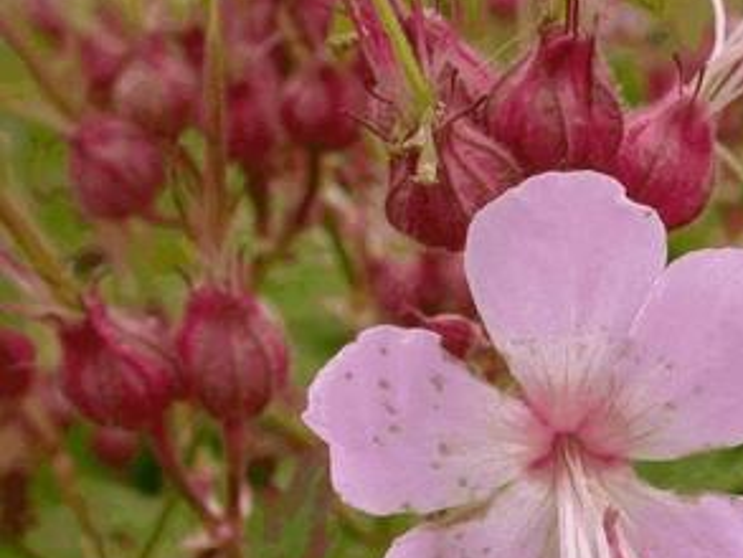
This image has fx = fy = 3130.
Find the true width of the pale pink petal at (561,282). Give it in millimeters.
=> 10 mm
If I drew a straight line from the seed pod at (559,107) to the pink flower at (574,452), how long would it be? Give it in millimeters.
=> Straight line: 23 mm.
